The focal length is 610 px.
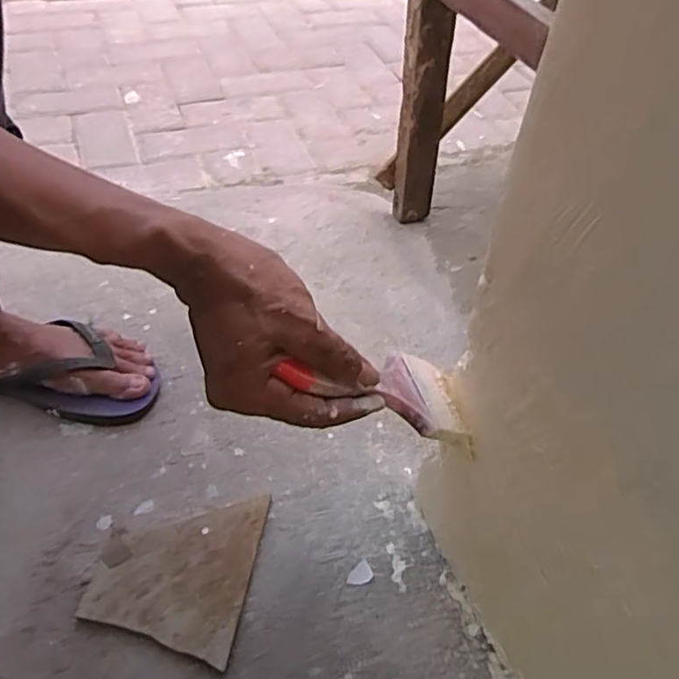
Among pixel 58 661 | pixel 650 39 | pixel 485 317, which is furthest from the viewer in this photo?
pixel 58 661

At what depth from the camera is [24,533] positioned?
0.536m

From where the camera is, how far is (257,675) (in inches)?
18.18

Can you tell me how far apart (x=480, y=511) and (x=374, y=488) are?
0.161m

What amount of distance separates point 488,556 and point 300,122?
1053 mm

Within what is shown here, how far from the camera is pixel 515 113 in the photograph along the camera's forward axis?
1.343 metres

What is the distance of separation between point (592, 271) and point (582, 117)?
0.066 m

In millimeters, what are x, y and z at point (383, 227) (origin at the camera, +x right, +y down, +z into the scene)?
(71, -182, 985)

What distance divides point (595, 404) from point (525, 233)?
3.61 inches

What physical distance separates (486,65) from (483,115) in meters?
0.412

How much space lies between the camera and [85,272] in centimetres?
78.6

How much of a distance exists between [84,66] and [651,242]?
1.406 m

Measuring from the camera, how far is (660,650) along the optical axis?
29.1cm

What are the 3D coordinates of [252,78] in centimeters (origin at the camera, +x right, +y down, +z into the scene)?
(-19.5, -58.8, 137.3)

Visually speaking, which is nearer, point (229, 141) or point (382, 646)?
point (382, 646)

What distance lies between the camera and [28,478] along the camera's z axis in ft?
1.896

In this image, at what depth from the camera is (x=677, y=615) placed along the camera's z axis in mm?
271

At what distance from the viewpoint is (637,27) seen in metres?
0.224

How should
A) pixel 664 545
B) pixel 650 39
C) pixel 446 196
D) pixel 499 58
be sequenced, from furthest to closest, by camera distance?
pixel 446 196 → pixel 499 58 → pixel 664 545 → pixel 650 39

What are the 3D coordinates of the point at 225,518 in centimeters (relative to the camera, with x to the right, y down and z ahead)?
(-10.3, 16.1, 54.6)

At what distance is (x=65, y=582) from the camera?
0.509m

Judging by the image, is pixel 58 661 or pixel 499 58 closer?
pixel 58 661

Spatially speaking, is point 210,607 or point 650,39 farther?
point 210,607
